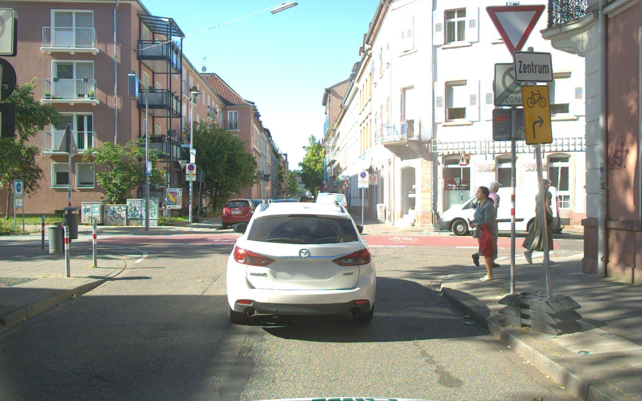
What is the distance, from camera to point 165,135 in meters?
32.5

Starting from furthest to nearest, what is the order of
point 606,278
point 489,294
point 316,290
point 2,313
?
1. point 606,278
2. point 489,294
3. point 2,313
4. point 316,290

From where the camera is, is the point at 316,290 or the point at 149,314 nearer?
the point at 316,290

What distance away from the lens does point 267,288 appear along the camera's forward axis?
19.1 ft

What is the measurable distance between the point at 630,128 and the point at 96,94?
29060 millimetres

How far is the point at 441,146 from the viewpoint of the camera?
90.3ft

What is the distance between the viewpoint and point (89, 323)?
6.78 metres

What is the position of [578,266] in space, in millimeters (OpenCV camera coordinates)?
(4890, 1271, 10442)

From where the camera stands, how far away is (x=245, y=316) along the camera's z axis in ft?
18.9

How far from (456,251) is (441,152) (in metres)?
12.8

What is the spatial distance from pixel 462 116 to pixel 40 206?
2528 centimetres

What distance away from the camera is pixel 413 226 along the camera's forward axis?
90.8 ft

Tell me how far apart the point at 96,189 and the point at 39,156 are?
11.4ft

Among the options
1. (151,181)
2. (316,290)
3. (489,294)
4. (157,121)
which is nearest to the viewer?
(316,290)

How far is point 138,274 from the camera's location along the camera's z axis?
10618 mm

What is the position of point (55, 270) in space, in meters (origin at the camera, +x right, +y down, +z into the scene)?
(-5.40, 1.39, 10.77)

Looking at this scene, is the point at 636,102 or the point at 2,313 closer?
the point at 2,313

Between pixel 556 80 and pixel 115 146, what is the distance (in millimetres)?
29068

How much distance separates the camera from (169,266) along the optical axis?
11.8 metres

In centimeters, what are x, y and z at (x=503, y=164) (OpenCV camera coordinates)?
(877, -156, 2669)

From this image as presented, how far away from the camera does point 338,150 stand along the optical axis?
75.0 meters

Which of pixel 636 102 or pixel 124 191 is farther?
pixel 124 191

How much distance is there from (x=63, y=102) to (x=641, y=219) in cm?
3013
